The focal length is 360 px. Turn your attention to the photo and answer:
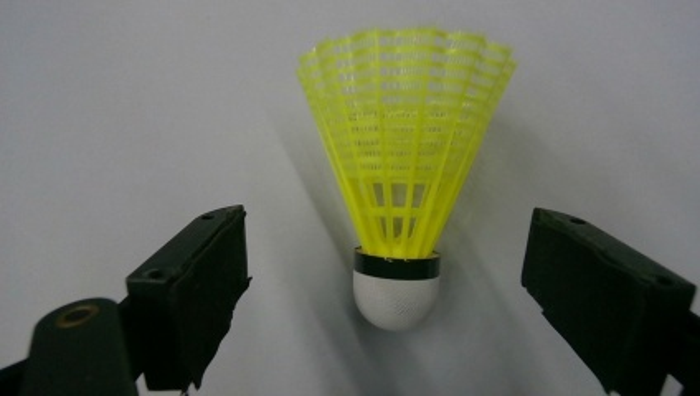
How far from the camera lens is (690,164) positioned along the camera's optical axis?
119 millimetres

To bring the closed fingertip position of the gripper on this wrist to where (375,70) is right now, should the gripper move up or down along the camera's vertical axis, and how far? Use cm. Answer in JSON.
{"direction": "up", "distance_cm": 3.9}

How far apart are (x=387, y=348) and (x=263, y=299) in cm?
4.6

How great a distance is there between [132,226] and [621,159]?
185mm

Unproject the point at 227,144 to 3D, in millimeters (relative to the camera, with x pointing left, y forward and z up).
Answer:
(51, 149, 22)

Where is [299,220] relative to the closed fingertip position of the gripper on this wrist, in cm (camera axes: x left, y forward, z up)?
(2.7, 2.2, -0.2)

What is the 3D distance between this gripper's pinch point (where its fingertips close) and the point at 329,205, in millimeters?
27

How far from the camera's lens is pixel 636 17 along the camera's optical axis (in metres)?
0.139

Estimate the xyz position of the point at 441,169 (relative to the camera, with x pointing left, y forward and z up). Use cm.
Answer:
(-2.5, 9.6, 0.8)

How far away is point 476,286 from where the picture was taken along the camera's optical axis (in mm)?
118

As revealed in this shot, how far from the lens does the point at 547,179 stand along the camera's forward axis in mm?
125

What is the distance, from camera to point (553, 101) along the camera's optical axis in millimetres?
133

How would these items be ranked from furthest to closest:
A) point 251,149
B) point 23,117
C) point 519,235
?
point 23,117 > point 251,149 > point 519,235

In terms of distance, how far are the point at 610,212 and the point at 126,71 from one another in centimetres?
20.9

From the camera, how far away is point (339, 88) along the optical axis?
0.095 m

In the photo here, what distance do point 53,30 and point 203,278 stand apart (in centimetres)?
19.6

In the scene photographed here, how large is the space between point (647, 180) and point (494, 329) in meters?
0.073

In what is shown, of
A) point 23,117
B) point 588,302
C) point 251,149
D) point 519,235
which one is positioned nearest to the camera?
point 588,302

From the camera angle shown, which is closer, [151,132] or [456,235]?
[456,235]

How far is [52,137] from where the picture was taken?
16.4cm

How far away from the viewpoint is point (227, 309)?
81mm

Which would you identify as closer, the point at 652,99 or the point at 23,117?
the point at 652,99

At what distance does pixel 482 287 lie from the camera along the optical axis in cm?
11.8

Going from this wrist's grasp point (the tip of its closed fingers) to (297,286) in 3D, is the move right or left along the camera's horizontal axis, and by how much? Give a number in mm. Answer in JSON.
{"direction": "left", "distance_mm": 27}

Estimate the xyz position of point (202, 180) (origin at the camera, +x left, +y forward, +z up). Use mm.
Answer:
(60, 146, 7)

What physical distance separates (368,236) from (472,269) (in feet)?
0.135
